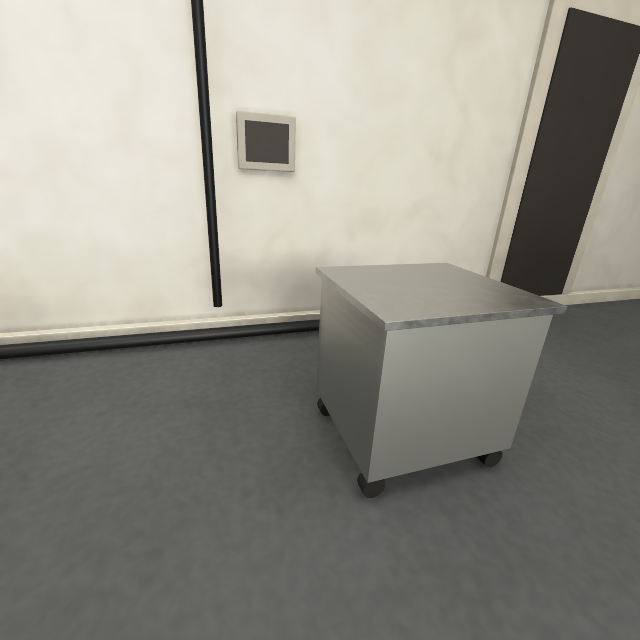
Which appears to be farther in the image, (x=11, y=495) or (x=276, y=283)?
(x=276, y=283)

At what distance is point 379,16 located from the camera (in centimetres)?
236.0

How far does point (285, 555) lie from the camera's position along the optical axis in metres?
1.18

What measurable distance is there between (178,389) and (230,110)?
182.2 cm

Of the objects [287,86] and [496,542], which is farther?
[287,86]

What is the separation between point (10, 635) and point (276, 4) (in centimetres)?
312.1

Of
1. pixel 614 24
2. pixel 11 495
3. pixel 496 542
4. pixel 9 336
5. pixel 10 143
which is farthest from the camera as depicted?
pixel 614 24

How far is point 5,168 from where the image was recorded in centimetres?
205.1

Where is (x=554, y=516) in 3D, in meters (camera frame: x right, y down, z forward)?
(0.925, 0.775, 1.374)

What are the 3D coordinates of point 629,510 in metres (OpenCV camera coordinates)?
(1.258, 0.774, 1.416)

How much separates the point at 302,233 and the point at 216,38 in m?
1.31

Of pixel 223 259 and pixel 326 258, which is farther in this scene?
pixel 326 258

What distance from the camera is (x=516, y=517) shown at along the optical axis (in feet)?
4.47

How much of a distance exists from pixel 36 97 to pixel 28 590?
94.19 inches

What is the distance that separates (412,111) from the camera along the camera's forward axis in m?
2.66

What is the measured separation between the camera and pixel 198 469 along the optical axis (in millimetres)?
1509

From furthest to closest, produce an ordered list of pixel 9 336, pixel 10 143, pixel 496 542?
pixel 9 336 → pixel 10 143 → pixel 496 542

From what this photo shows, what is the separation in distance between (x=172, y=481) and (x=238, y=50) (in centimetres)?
247.9

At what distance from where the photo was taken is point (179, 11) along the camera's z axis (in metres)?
2.03

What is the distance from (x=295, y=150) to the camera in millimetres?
2508

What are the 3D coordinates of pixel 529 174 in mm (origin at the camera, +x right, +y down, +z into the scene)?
(1880, -1305, 3125)

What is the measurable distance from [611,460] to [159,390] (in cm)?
238.3

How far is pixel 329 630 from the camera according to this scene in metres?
0.99
